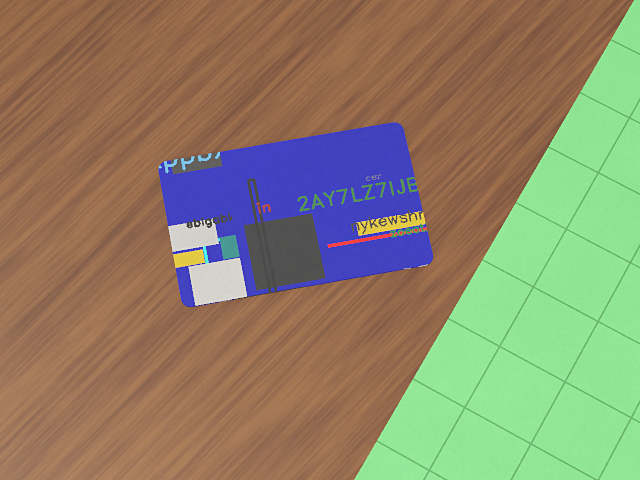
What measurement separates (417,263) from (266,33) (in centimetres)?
10.2

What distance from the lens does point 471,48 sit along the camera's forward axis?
24.67 inches

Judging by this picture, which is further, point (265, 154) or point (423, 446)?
point (265, 154)

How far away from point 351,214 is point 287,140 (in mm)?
35

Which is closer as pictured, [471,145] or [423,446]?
[423,446]

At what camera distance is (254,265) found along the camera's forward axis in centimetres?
59.4

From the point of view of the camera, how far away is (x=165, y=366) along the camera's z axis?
0.581 meters

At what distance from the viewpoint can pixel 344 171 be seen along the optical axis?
607 millimetres

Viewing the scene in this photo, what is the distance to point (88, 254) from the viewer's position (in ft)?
1.954

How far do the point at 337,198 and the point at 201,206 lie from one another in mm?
46

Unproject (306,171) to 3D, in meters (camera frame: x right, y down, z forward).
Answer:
(-0.005, -0.024, 0.607)

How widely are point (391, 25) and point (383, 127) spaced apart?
41 millimetres

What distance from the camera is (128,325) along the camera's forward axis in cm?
58.6

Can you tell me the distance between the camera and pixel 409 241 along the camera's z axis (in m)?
0.598

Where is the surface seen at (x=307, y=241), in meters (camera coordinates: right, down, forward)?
(-0.004, 0.001, 0.597)

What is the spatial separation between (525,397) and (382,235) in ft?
0.240

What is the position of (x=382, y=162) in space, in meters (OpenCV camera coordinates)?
(0.022, -0.027, 0.609)

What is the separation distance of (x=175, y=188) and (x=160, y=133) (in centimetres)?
2.2

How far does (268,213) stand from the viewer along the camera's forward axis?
1.972 feet

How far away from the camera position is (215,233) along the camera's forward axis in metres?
0.598
